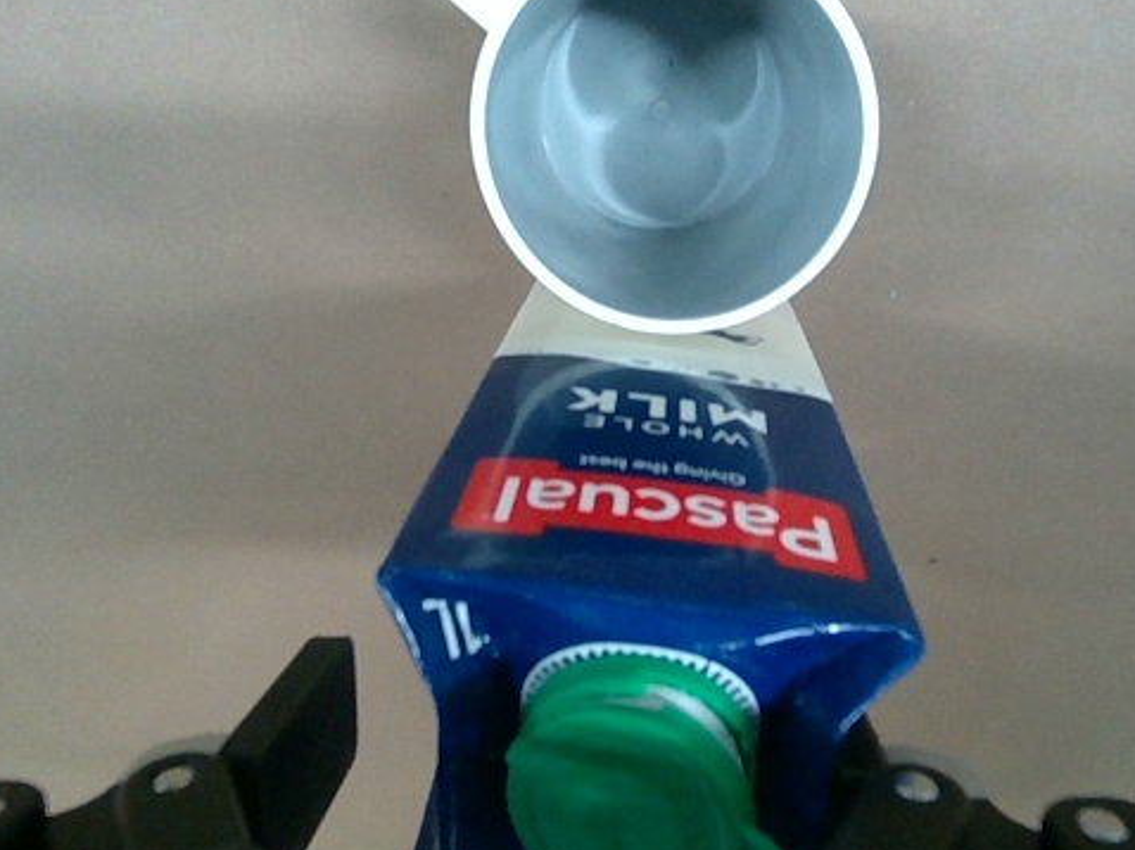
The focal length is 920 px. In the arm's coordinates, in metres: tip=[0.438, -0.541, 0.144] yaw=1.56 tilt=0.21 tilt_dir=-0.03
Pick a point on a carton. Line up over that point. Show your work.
Carton: at (587, 715)
Where the gripper would land: (571, 709)
Gap right in the picture ~ 0.006 m
Gap up in the picture ~ 0.036 m
Picture right, in the arm's axes = (cos(yaw), sin(yaw)) = (cos(1.56), sin(1.56)) = (0.011, 1.000)
Picture up, in the arm's axes = (-sin(yaw), cos(yaw)) = (-1.000, 0.011)
Move = gap right * picture right + gap up * picture up = 0.006 * (0.011, 1.000) + 0.036 * (-1.000, 0.011) = (-0.036, 0.006) m
Target = tip + move = (0.438, -0.541) + (-0.036, 0.006) = (0.402, -0.535) m
Length of the move = sqrt((-0.036)**2 + 0.006**2) = 0.036 m
Lined up before moving (within 0.02 m)? 0.036 >= 0.02, so no
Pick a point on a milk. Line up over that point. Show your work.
Milk: at (647, 568)
Where the gripper would land: (571, 709)
Gap right in the picture ~ 0.013 m
Gap up in the picture ~ 0.048 m
Picture right, in the arm's axes = (cos(yaw), sin(yaw)) = (cos(1.56), sin(1.56)) = (0.011, 1.000)
Picture up, in the arm's axes = (-sin(yaw), cos(yaw)) = (-1.000, 0.011)
Move = gap right * picture right + gap up * picture up = 0.013 * (0.011, 1.000) + 0.048 * (-1.000, 0.011) = (-0.048, 0.014) m
Target = tip + move = (0.438, -0.541) + (-0.048, 0.014) = (0.390, -0.527) m
Length of the move = sqrt((-0.048)**2 + 0.014**2) = 0.050 m
Lined up before moving (within 0.02 m)? 0.050 >= 0.02, so no
